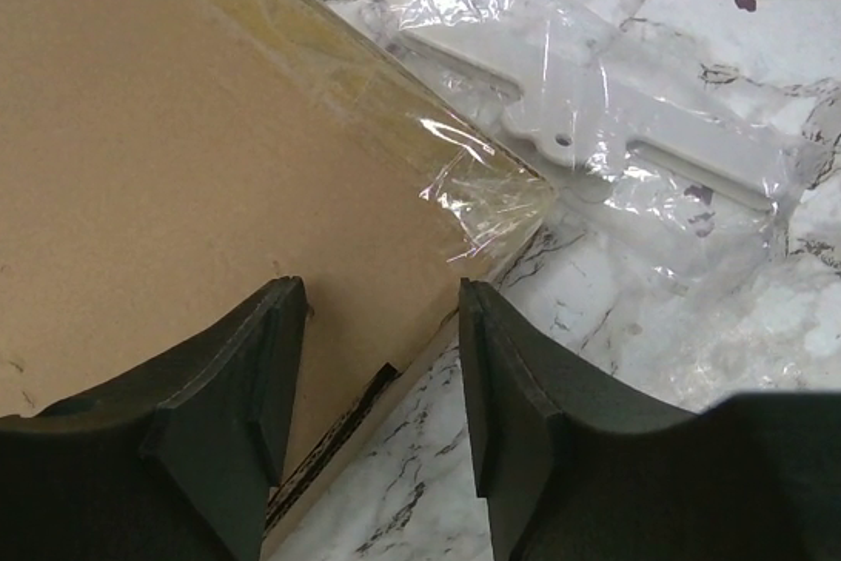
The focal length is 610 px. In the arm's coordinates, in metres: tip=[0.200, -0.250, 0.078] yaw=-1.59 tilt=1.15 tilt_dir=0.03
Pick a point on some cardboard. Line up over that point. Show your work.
Cardboard: at (150, 133)
Spot straight below the gripper: (384, 300)
Error right in the picture ≈ -0.068 m
Error up in the picture ≈ 0.049 m
Picture right, in the arm's axes = (cos(yaw), sin(yaw)) = (cos(-1.59), sin(-1.59)) = (-0.019, -1.000)
Picture up, in the arm's axes = (-sin(yaw), cos(yaw)) = (1.000, -0.019)
Move = error right × picture right + error up × picture up = -0.068 × (-0.019, -1.000) + 0.049 × (1.000, -0.019) = (0.050, 0.067) m
Goal = tip + move = (0.200, -0.250) + (0.050, 0.067) = (0.250, -0.183) m
Distance to move = √(0.050² + 0.067²) = 0.084 m
Lined up before the move (within 0.02 m)? 0.084 ≥ 0.02, so no
